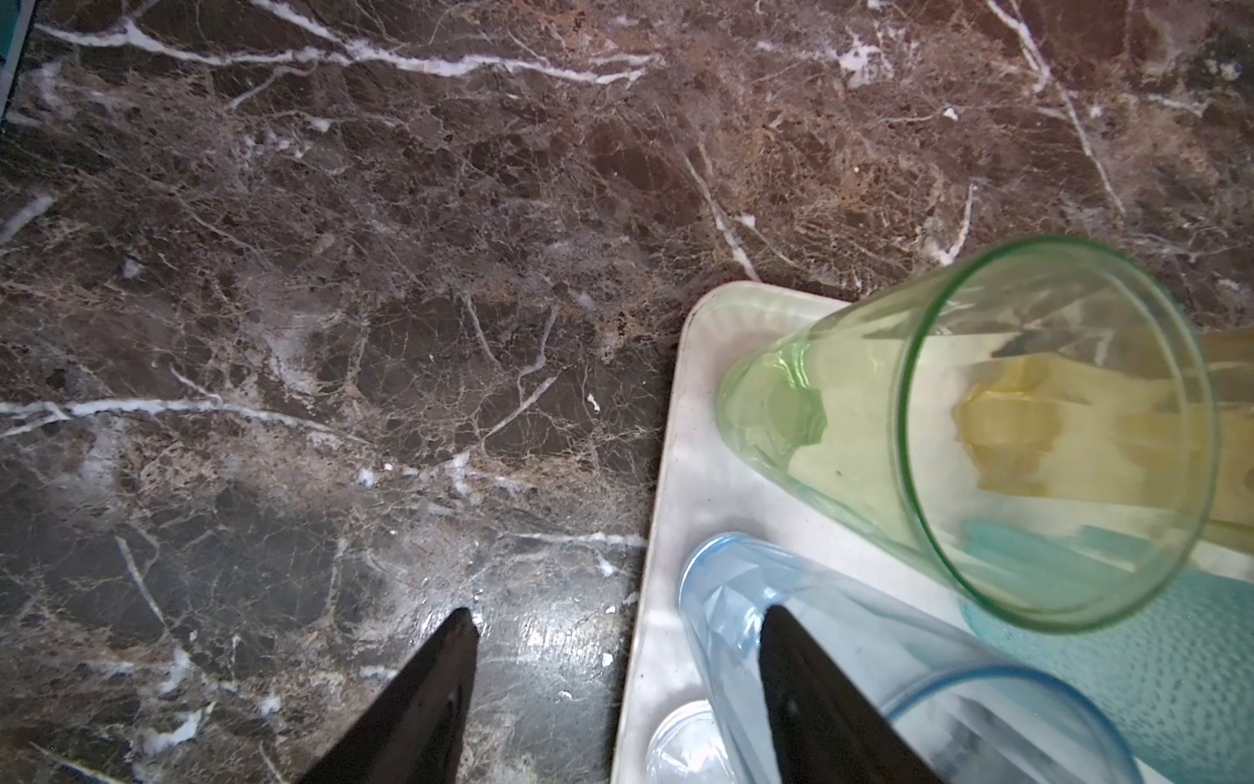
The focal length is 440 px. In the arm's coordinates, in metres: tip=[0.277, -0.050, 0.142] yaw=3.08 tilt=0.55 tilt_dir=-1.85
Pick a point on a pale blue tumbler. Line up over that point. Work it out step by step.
Pale blue tumbler: at (912, 673)
Where the gripper would land: (575, 504)
Error right in the image ≈ 0.066 m
Error up in the image ≈ -0.009 m
Image right, in the arm's axes = (cos(yaw), sin(yaw)) = (cos(3.08), sin(3.08)) = (-0.998, 0.062)
Image up, in the arm's axes = (-sin(yaw), cos(yaw)) = (-0.062, -0.998)
Move = error right · image right + error up · image up = 0.066 · (-0.998, 0.062) + (-0.009) · (-0.062, -0.998) = (-0.065, 0.013) m
Goal = tip + move = (0.277, -0.050) + (-0.065, 0.013) = (0.212, -0.037) m
Distance to move = √((-0.065)² + 0.013²) = 0.066 m
Lined up before moving (within 0.02 m)? 0.066 ≥ 0.02, so no
